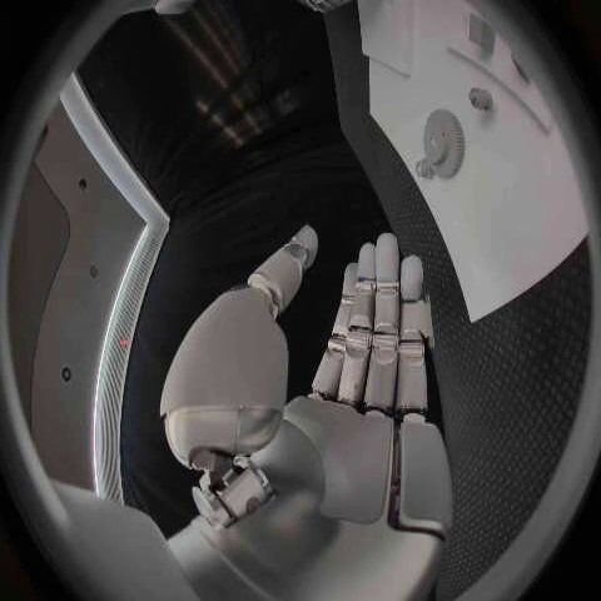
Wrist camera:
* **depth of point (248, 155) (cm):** 123.5
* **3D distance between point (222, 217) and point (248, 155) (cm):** 51.7
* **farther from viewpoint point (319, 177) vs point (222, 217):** point (222, 217)
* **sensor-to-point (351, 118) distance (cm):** 41.0
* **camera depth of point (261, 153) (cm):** 118.1
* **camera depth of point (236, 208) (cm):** 113.8
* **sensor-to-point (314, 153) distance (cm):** 103.2
